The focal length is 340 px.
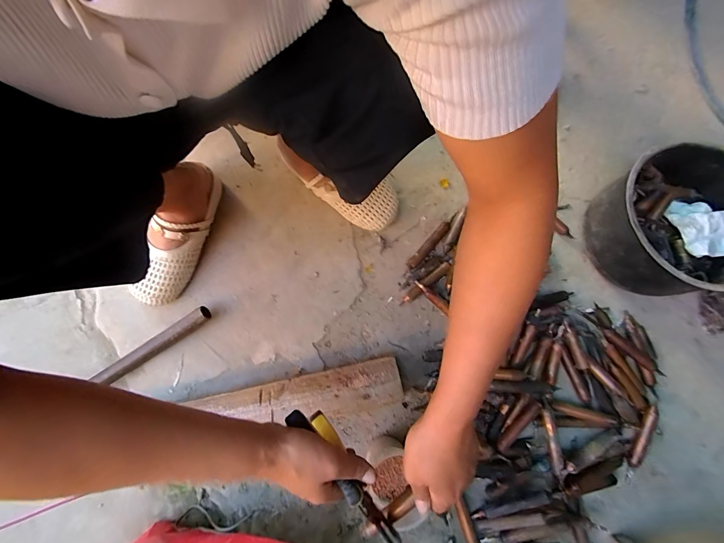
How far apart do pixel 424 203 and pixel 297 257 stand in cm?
25.8

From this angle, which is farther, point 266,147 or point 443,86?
point 266,147

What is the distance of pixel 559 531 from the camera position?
1.621 ft

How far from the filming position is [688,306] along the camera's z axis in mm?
597

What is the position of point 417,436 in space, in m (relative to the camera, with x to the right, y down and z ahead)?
(0.053, 0.157, 0.322)

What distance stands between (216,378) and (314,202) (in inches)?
13.58

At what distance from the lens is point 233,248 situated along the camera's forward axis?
0.61 metres

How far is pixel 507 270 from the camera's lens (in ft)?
0.88

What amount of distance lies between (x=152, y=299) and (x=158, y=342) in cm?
7.0

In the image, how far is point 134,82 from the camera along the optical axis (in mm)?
216

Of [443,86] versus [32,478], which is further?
[32,478]

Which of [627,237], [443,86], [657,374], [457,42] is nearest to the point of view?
[457,42]

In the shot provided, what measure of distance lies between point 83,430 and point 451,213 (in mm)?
576

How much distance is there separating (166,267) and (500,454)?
614 millimetres

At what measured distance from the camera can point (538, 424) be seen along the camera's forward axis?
558 mm

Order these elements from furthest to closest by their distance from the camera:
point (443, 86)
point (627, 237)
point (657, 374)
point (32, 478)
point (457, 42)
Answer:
point (657, 374) → point (627, 237) → point (32, 478) → point (443, 86) → point (457, 42)

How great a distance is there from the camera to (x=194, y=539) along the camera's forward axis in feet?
1.56

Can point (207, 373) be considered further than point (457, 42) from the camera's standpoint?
Yes

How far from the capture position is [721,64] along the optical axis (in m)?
0.81

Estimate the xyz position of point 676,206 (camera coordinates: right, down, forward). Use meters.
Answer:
(0.530, -0.110, 0.572)

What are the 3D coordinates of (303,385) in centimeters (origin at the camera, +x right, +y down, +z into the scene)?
(-9.0, 17.5, 52.1)

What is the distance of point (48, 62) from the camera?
17.5 centimetres

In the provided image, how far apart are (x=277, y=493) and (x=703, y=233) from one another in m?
0.79
